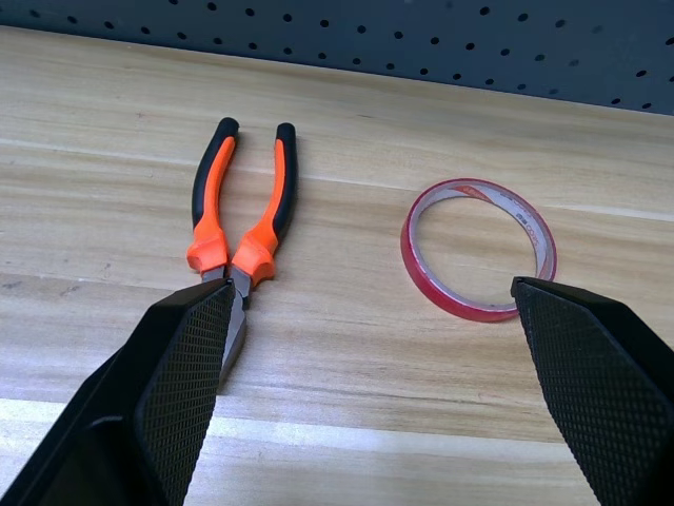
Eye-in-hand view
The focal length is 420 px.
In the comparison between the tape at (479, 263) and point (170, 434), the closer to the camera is point (170, 434).
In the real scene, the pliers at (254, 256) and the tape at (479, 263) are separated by 0.129 metres, point to point.
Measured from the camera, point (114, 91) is 0.268 metres away.
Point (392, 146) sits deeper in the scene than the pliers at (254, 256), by 0.072 metres.
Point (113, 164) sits 0.241 metres from the camera.
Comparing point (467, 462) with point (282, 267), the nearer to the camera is point (467, 462).
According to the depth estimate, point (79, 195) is 0.229 metres from the camera.
